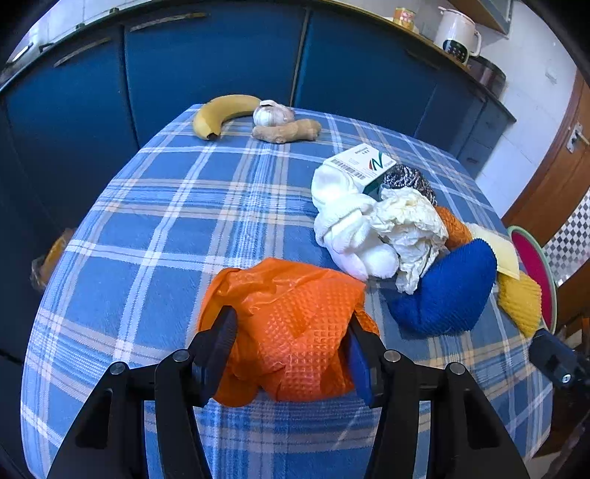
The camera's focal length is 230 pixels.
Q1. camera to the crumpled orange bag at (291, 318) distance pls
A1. around 3.7 inches

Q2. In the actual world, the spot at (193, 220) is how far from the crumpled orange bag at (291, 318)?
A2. around 4.6 inches

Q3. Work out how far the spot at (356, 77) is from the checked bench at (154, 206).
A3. around 22.3 inches

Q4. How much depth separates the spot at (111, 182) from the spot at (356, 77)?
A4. around 11.2 inches

